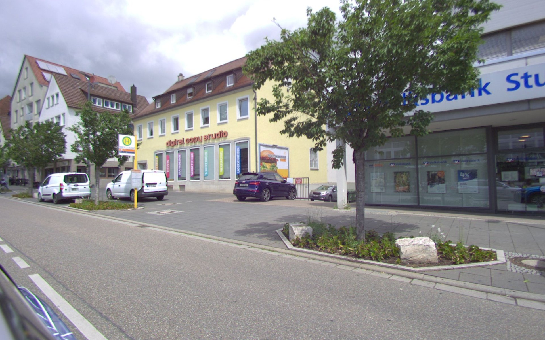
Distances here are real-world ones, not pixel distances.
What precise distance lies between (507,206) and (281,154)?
14.2m

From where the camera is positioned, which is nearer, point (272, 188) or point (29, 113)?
point (272, 188)

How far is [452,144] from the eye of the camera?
10.8 metres

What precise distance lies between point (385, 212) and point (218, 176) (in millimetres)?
14621

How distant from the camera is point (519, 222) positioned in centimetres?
749

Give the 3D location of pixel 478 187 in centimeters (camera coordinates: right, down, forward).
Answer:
(761, 64, 1024)

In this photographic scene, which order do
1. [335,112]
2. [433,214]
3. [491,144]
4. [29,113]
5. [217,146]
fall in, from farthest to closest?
1. [29,113]
2. [217,146]
3. [491,144]
4. [433,214]
5. [335,112]

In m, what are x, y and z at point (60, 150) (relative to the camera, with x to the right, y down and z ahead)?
(-16.40, -1.45, 22.31)

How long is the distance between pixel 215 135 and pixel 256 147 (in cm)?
428

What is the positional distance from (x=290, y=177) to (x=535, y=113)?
52.2ft

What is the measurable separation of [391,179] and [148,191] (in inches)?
496

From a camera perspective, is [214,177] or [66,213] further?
[214,177]

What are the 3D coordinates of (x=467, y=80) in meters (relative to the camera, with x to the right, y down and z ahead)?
(3.29, -1.43, 4.69)

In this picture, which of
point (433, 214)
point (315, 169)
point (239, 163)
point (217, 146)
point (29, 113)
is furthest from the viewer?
point (29, 113)

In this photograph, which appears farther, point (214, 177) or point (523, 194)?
point (214, 177)

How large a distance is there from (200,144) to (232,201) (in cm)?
957

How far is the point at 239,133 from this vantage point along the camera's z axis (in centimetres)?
2076

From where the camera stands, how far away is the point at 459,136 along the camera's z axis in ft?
35.0

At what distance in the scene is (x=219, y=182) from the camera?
2196 centimetres

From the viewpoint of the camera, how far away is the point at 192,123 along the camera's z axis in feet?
80.4

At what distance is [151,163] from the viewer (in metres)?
27.8

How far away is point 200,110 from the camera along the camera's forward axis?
23586mm

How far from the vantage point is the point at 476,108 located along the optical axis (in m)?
8.42
